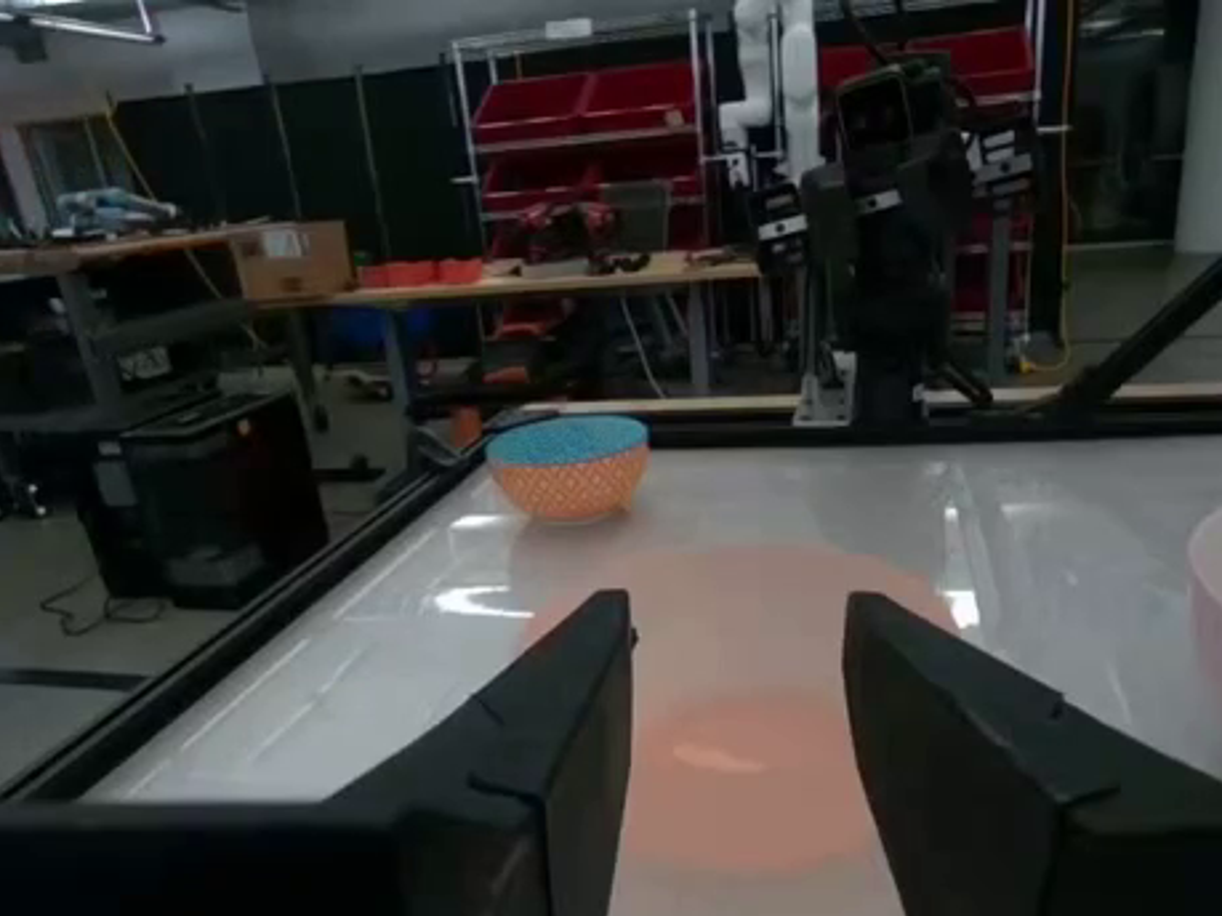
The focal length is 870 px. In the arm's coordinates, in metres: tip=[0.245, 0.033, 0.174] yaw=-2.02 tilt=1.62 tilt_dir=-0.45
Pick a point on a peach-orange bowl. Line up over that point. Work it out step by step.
Peach-orange bowl: pixel (738, 746)
Where the gripper would land: below the image
Gap right in the image ≈ 0.001 m
Gap up in the image ≈ 0.233 m
Image right, in the arm's axes = (cos(yaw), sin(yaw)) = (cos(-2.02), sin(-2.02)) = (-0.434, -0.901)
Image up, in the arm's axes = (-sin(yaw), cos(yaw)) = (0.901, -0.434)
Move = gap right × image right + gap up × image up = 0.001 × (-0.434, -0.901) + 0.233 × (0.901, -0.434) = (0.209, -0.102) m
Target = tip + move = (0.245, 0.033) + (0.209, -0.102) = (0.454, -0.069) m
Distance to move = √(0.209² + (-0.102)²) = 0.233 m
Lined up before the move (within 0.02 m)? 0.233 ≥ 0.02, so no
